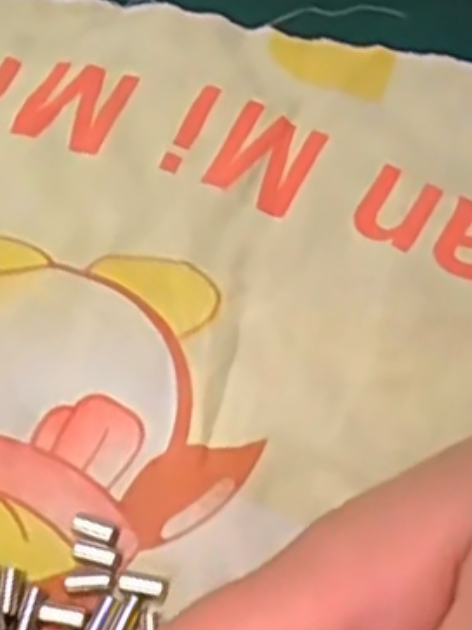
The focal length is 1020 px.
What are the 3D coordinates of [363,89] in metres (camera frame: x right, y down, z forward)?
(0.040, -0.070, 0.310)

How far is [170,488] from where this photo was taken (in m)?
0.249

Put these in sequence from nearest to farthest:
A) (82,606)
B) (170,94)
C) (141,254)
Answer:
(82,606)
(141,254)
(170,94)

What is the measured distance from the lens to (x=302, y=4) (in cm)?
33.0

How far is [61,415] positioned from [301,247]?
3.07 inches

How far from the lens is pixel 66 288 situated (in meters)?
0.280

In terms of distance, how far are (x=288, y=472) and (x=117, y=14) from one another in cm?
16.8

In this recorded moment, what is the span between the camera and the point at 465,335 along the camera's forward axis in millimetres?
265

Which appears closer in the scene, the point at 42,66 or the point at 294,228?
the point at 294,228

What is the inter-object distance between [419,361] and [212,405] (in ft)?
0.177

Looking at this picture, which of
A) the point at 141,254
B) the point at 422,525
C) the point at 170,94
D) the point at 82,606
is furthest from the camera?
the point at 170,94

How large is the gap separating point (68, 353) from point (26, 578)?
0.187 ft

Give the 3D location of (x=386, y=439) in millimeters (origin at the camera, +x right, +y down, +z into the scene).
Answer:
(37, 30, 253)

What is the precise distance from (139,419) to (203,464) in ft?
0.068

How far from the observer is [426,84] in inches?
12.25

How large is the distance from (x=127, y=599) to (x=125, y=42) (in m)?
0.175

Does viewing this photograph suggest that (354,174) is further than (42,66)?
No

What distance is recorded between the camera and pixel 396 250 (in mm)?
280

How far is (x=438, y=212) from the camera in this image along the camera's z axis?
285mm

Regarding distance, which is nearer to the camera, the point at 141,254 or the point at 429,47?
the point at 141,254

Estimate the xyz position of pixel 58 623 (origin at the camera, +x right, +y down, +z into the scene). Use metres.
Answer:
(-0.038, 0.066, 0.234)

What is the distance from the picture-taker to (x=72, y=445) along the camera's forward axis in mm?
257

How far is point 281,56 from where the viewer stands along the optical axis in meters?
0.318
